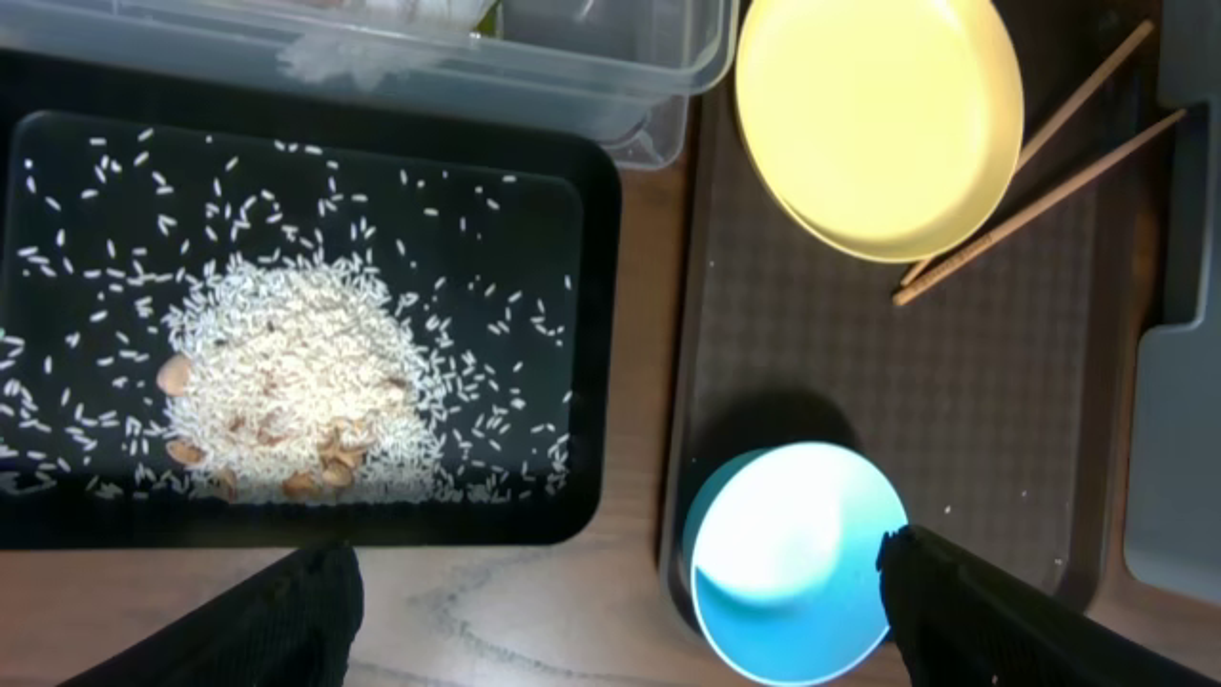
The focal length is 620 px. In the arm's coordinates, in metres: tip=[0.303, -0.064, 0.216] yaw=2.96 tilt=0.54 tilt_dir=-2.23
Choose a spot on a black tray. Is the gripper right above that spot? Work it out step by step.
Black tray: pixel (79, 96)
Spot straight below the gripper: (494, 418)
Offset right in the image ≈ -0.175 m
Offset up in the image ≈ 0.139 m
Image right, in the arm's axes = (cos(yaw), sin(yaw)) = (cos(2.96), sin(2.96)) = (-0.984, 0.181)
Image up, in the arm's axes = (-sin(yaw), cos(yaw)) = (-0.181, -0.984)
Move = offset right · image right + offset up · image up = -0.175 · (-0.984, 0.181) + 0.139 · (-0.181, -0.984) = (0.147, -0.168) m
Target = tip + move = (0.303, -0.064) + (0.147, -0.168) = (0.450, -0.232) m
Length of the move = √(0.147² + (-0.168)²) = 0.223 m
Lined up (within 0.02 m)? 0.223 ≥ 0.02, so no
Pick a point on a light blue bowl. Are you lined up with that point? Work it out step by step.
Light blue bowl: pixel (794, 512)
Spot straight below the gripper: (494, 418)
Offset right in the image ≈ 0.164 m
Offset up in the image ≈ -0.053 m
Image right, in the arm's axes = (cos(yaw), sin(yaw)) = (cos(2.96), sin(2.96)) = (-0.984, 0.181)
Image up, in the arm's axes = (-sin(yaw), cos(yaw)) = (-0.181, -0.984)
Move = offset right · image right + offset up · image up = 0.164 · (-0.984, 0.181) + (-0.053) · (-0.181, -0.984) = (-0.152, 0.082) m
Target = tip + move = (0.303, -0.064) + (-0.152, 0.082) = (0.151, 0.018) m
Length of the move = √((-0.152)² + 0.082²) = 0.173 m
Lined up (within 0.02 m)? 0.173 ≥ 0.02, so no
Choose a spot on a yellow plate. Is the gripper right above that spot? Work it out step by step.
Yellow plate: pixel (880, 79)
Spot straight below the gripper: (494, 418)
Offset right in the image ≈ 0.220 m
Offset up in the image ≈ 0.197 m
Image right, in the arm's axes = (cos(yaw), sin(yaw)) = (cos(2.96), sin(2.96)) = (-0.984, 0.181)
Image up, in the arm's axes = (-sin(yaw), cos(yaw)) = (-0.181, -0.984)
Move = offset right · image right + offset up · image up = 0.220 · (-0.984, 0.181) + 0.197 · (-0.181, -0.984) = (-0.252, -0.154) m
Target = tip + move = (0.303, -0.064) + (-0.252, -0.154) = (0.051, -0.218) m
Length of the move = √((-0.252)² + (-0.154)²) = 0.295 m
Lined up (within 0.02 m)? 0.295 ≥ 0.02, so no
